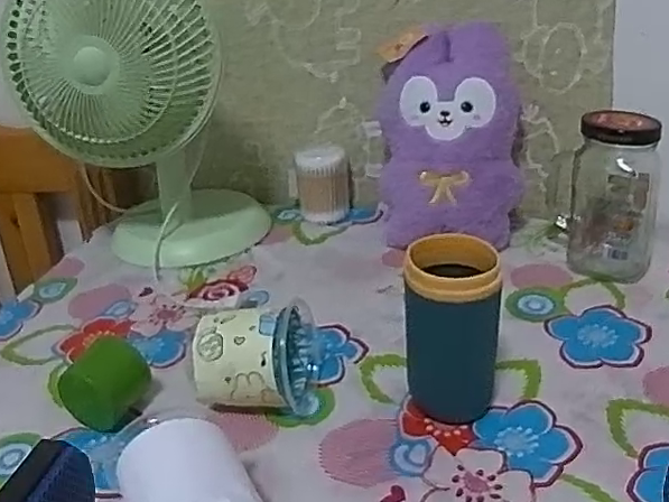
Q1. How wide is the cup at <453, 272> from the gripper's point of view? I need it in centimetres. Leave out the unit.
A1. 5.5

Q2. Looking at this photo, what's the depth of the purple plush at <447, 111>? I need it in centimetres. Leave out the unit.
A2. 63.5

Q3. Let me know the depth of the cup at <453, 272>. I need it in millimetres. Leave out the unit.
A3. 429

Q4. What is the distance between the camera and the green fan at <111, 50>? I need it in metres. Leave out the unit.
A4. 0.533

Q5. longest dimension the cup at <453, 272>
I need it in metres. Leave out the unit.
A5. 0.121

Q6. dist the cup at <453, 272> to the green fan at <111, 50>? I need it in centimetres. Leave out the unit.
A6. 34.2

